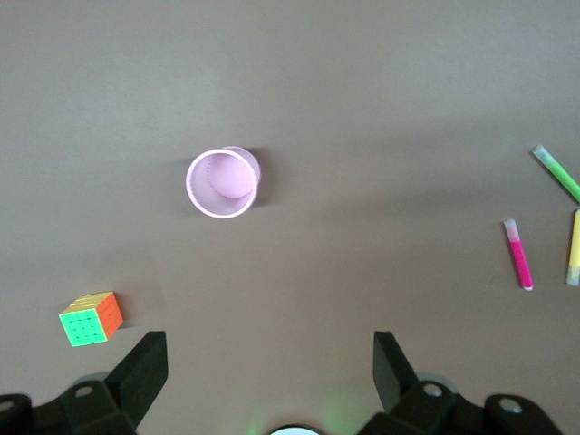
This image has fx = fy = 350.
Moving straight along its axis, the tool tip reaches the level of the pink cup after 38.2 centimetres.
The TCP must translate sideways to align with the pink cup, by 9.7 centimetres left.
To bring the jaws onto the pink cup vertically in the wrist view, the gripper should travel 9.1 centimetres up.
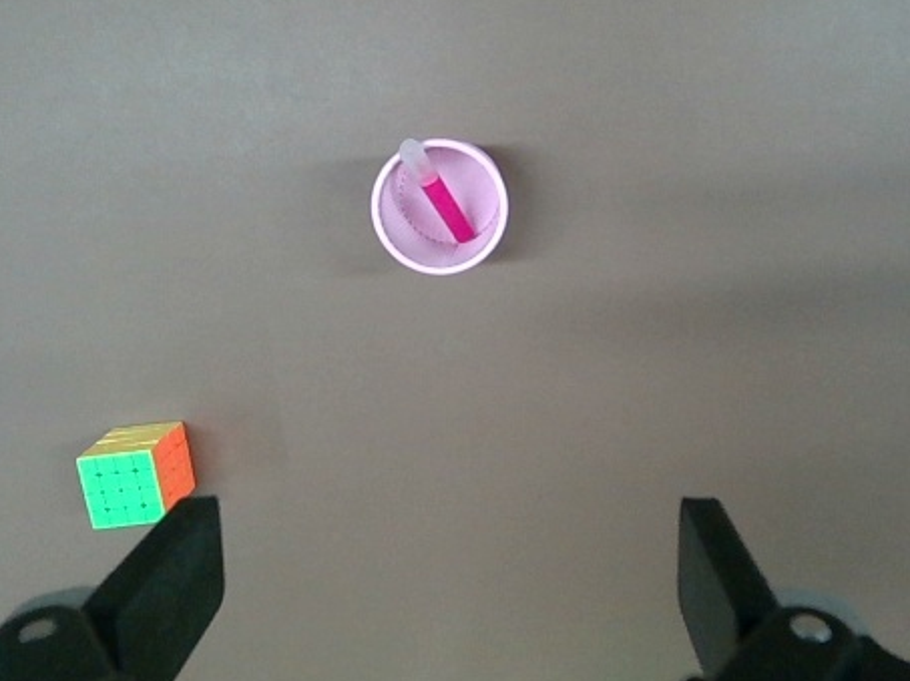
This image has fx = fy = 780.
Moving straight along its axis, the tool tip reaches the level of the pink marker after 35.2 centimetres.
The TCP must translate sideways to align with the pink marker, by 4.4 centimetres left.
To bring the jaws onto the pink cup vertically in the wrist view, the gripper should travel 4.2 centimetres up.
